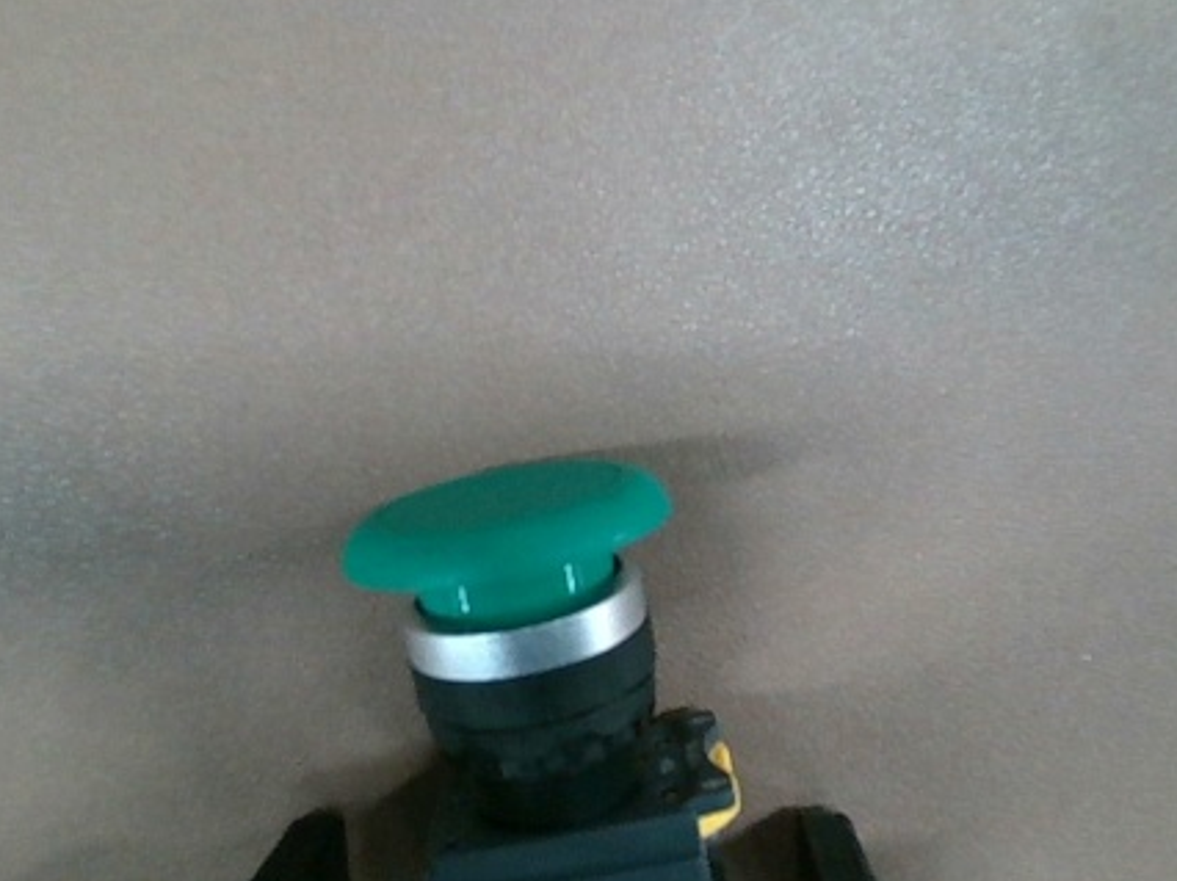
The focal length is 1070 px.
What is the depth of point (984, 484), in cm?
14.8
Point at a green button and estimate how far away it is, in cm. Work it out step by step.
Position in the image: (498, 548)
Opposite edges: (347, 573), (663, 520)
Size in pixels = √((663 − 347)² + (573 − 520)²) = 320 px
True size ≈ 3.6 cm
Distance = focal length × true size ÷ size in pixels = 1070 × 3.6 ÷ 320 = 12.0 cm
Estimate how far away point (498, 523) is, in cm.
11.9
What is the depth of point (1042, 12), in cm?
14.0
